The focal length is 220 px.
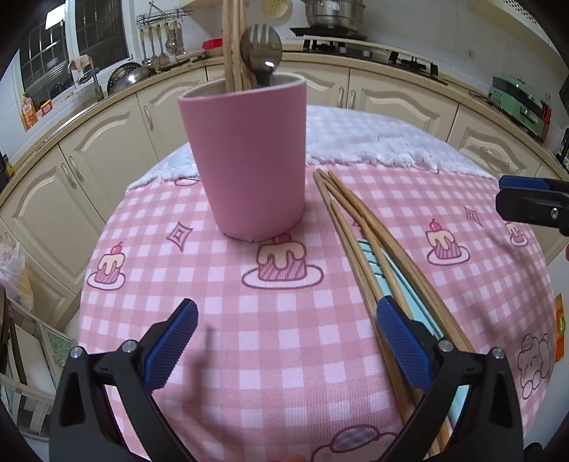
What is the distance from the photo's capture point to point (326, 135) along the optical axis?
272 mm

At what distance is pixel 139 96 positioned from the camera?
2.236ft

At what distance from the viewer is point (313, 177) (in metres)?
0.21

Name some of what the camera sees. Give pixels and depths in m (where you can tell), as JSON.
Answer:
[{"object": "pink checked tablecloth", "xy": [270, 341], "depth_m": 0.119}, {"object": "pink cup", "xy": [249, 160], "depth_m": 0.115}, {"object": "metal spork", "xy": [262, 46]}]

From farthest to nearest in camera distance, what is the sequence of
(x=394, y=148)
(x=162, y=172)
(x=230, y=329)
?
(x=394, y=148) > (x=162, y=172) > (x=230, y=329)

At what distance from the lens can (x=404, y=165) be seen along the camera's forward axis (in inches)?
9.16

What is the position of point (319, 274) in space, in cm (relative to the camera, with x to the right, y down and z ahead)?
(2.3, 2.5, 14.8)

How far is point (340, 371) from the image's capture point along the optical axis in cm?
10.6

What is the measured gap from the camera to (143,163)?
0.89m

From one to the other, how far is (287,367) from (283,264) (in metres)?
0.07

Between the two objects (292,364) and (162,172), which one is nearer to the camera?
(292,364)

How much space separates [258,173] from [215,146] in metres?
0.03

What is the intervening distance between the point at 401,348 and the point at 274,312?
79mm

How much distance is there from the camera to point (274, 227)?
0.16 meters

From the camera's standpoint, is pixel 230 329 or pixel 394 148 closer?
pixel 230 329

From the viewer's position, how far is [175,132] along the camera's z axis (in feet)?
3.19

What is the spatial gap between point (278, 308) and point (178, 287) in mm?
74

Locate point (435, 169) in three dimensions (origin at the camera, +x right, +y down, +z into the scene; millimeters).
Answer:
(199, -92, 234)
